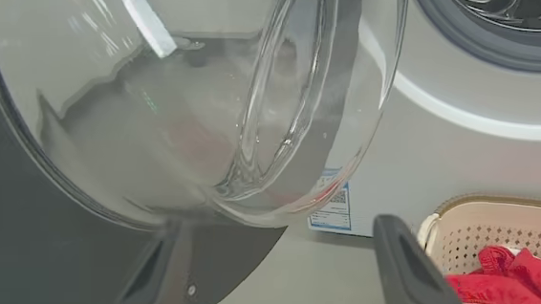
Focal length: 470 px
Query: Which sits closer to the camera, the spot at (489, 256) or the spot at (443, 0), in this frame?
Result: That's the spot at (443, 0).
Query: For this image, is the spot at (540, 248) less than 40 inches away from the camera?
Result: Yep.
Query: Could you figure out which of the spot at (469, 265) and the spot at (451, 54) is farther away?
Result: Farther: the spot at (469, 265)
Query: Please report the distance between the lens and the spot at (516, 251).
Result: The spot at (516, 251) sits about 22.4 inches away.
